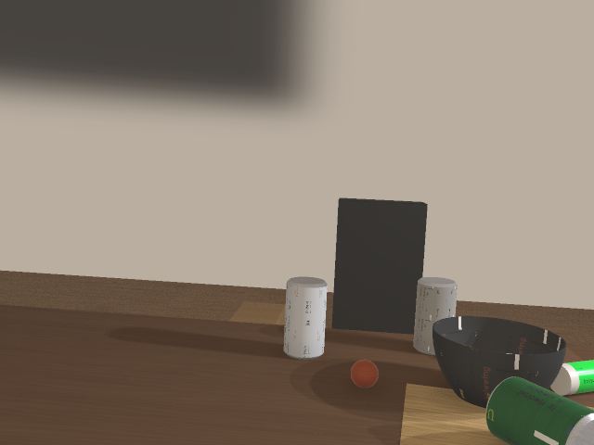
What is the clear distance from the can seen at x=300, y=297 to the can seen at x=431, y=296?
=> 16 centimeters
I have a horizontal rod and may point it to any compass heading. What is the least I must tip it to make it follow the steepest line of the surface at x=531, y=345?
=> 76 deg
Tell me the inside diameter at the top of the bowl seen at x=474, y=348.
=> 17 centimeters
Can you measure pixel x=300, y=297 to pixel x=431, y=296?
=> 22 centimeters
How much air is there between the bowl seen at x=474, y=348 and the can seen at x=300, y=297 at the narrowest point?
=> 18 centimeters
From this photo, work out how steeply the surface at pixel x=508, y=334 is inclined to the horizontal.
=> 80 deg
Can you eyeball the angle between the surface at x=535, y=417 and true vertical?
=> 32 deg
